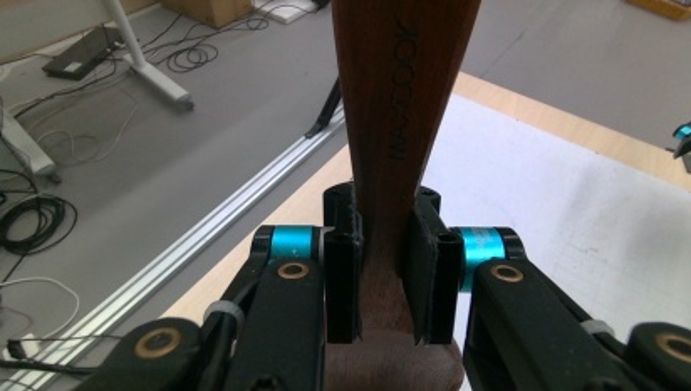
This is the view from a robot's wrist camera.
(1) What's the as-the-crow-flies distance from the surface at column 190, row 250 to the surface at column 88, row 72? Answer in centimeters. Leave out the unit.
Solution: 123
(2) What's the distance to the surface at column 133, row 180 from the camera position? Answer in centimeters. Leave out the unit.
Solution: 134
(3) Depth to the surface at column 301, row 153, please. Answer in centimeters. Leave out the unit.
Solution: 141
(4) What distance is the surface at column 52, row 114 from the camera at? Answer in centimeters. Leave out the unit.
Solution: 156
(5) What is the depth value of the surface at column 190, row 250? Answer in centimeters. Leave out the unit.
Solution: 114
